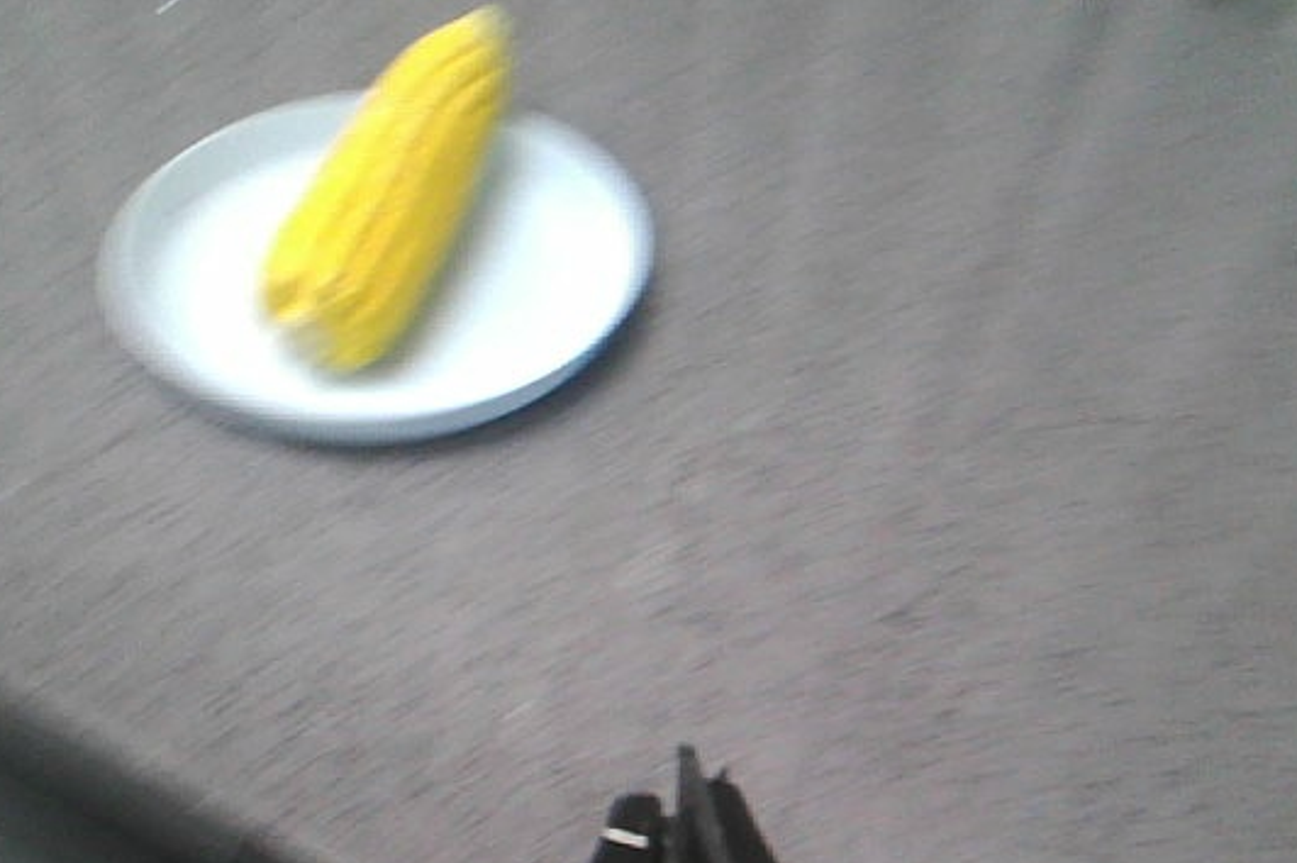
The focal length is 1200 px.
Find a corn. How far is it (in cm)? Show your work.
Pixel: (362, 247)
Edges: (339, 140), (462, 220)
Size in the image = sqrt((462 - 339)**2 + (220 - 140)**2) = 147 px
Real size ~ 5.0 cm
Depth = focal length * real size / size in the image = 1200 * 5.0 / 147 = 40.8 cm
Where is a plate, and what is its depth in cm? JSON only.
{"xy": [552, 264], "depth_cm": 45.7}
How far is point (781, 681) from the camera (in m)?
0.350
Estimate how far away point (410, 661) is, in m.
0.341
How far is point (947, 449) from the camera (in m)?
0.419
